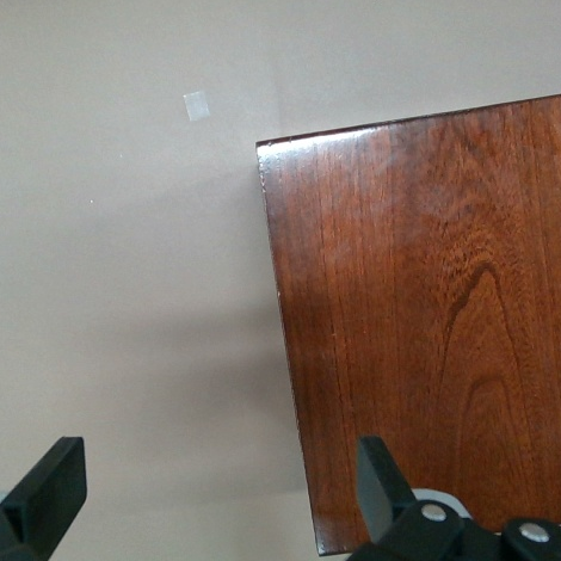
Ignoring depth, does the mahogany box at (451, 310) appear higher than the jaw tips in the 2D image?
Yes.
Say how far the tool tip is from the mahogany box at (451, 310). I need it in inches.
I estimate 9.8 in.
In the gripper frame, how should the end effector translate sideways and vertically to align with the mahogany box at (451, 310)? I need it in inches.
The gripper should go 6.4 in to the right and 0.9 in up.
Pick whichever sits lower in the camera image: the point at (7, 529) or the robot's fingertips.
In the camera image, the point at (7, 529) appears lower than the robot's fingertips.
